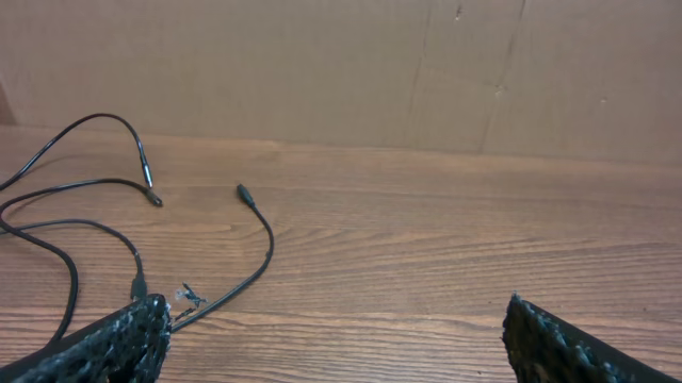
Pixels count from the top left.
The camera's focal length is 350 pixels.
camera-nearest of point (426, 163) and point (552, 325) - Point (552, 325)
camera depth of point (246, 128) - 606mm
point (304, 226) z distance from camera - 406mm
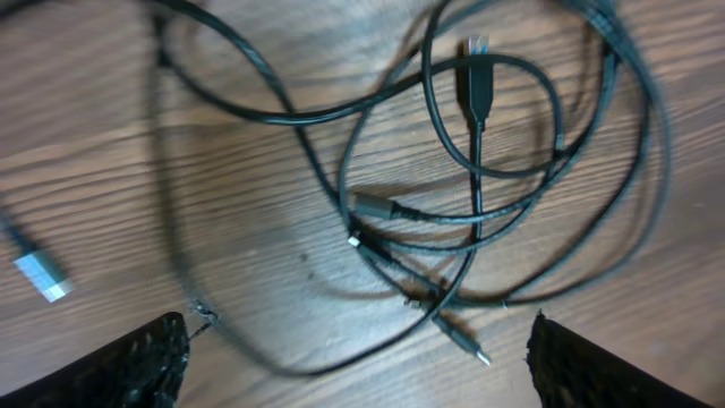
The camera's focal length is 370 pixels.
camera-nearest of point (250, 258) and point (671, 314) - Point (250, 258)
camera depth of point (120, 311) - 213mm
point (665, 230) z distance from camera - 245mm
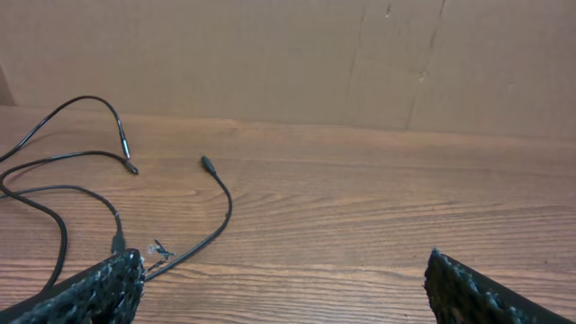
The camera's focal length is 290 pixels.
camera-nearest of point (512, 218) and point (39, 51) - Point (512, 218)
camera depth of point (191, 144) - 508mm
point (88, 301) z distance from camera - 70mm
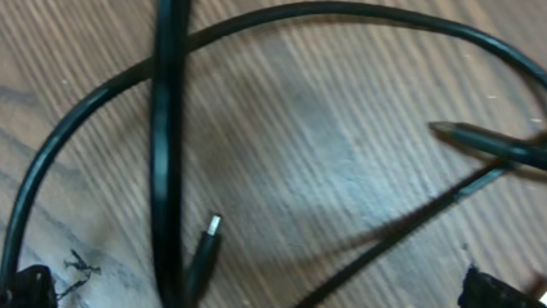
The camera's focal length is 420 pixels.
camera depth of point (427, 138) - 162mm
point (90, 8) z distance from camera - 155mm
